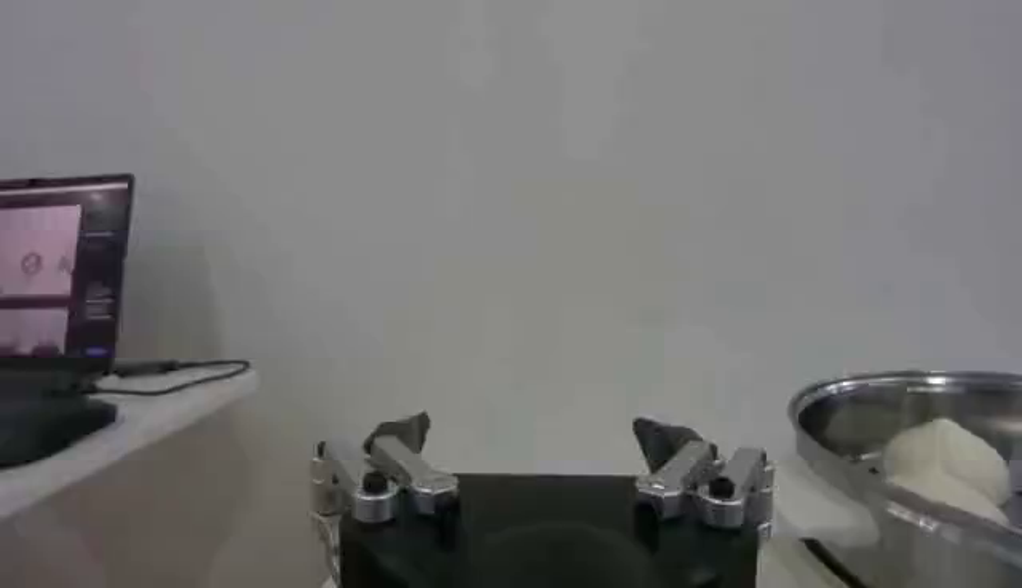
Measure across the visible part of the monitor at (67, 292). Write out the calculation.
Physical span ≈ 24.6 cm
Endpoints: (67, 179), (67, 368)
Span in pixels = 368 − 179 = 189 px
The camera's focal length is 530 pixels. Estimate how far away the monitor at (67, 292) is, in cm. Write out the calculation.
Depth = focal length × physical span ÷ span in pixels = 530 × 24.6 ÷ 189 = 69.0 cm
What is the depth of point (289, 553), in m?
0.84
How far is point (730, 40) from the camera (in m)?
0.61
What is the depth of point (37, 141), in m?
0.80
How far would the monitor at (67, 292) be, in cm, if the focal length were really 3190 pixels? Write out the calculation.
Depth = focal length × physical span ÷ span in pixels = 3190 × 24.6 ÷ 189 = 415.2 cm
